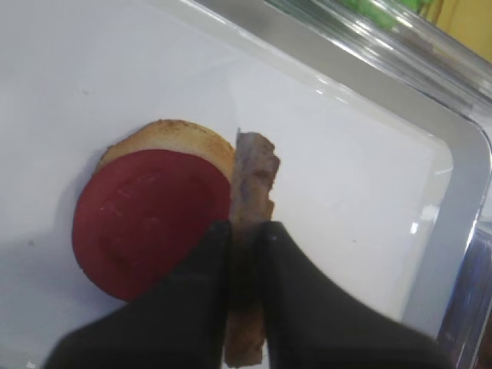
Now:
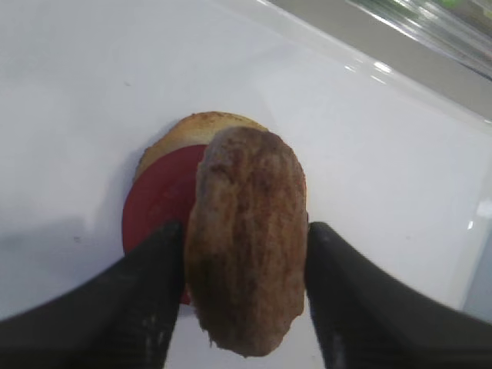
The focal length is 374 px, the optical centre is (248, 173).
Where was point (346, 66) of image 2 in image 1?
[301, 82]
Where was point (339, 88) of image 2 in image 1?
[295, 101]
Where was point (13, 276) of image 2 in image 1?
out of view
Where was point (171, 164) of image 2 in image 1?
[135, 165]
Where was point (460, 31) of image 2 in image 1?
[399, 54]
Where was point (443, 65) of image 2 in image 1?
[386, 84]
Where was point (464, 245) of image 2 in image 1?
[407, 247]
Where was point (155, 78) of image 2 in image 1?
[123, 86]
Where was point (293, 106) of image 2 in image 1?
[253, 116]
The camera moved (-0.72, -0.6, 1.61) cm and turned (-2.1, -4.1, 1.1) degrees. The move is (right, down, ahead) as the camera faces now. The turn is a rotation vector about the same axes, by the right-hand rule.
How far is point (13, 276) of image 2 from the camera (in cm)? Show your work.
Same point in image 1: out of view, so can't triangulate
Estimated depth ≈ 19.0 cm
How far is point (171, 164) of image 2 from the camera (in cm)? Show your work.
Same point in image 1: (135, 165)
Lens distortion: small
Corrected for the turn = (135, 165) rotated by (2.1, 4.1, -1.1) degrees = (163, 153)
Shift in y = 153 − 164 = -11 px
Pixels from centre = 153 − 173 = -20 px
Depth = (focal length × move down − pixels from centre × move ahead) / shift = (374 × (-0.6) − (-20) × 1.61) / (-11) = (-224.4 − (-32.2)) / (-11) = -192.2 / (-11) = 17.5 cm
